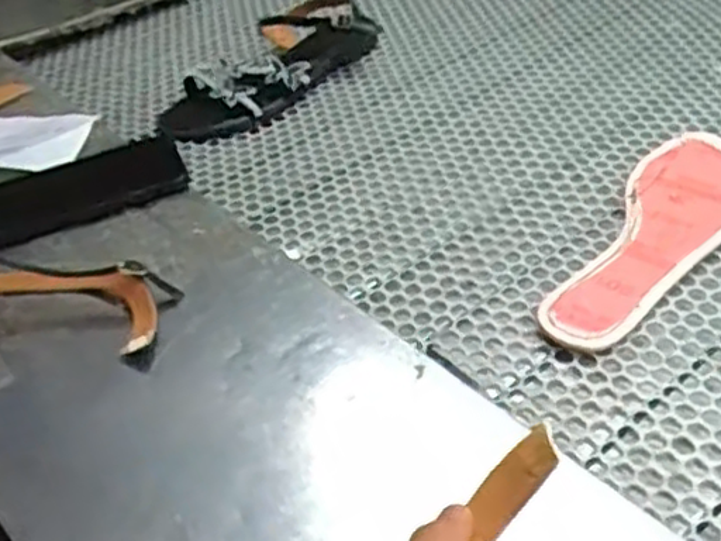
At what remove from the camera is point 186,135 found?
31.17 inches

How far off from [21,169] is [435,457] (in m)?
0.433

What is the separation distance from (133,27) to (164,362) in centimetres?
59.3

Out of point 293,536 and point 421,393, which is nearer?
point 293,536

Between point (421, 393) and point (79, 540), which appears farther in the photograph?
point (421, 393)

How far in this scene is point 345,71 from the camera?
0.868 meters

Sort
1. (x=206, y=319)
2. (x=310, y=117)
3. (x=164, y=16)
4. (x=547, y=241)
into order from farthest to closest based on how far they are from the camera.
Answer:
(x=164, y=16), (x=310, y=117), (x=547, y=241), (x=206, y=319)

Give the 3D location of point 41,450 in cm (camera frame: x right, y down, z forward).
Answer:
(-18.3, 10.3, 49.9)

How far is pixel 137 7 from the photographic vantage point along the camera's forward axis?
3.332ft

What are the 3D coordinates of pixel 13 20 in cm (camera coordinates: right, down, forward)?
(-37.5, -27.0, 94.2)

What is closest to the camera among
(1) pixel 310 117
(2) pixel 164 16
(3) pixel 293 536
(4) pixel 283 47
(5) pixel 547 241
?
(3) pixel 293 536

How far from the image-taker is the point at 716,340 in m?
0.551

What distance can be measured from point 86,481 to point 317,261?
0.237 metres

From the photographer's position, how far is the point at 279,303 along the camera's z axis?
0.571 m

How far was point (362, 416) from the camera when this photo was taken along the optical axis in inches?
19.56

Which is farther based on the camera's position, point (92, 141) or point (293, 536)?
point (92, 141)

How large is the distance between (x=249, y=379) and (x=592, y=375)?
21.0cm

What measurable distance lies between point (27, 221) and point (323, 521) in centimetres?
37.8

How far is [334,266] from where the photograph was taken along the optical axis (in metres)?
0.637

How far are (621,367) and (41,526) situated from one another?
347 mm

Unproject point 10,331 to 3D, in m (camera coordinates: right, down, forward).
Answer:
(-0.231, 0.041, 0.576)

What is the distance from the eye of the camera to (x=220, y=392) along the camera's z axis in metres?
0.520

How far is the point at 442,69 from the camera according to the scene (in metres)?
0.852
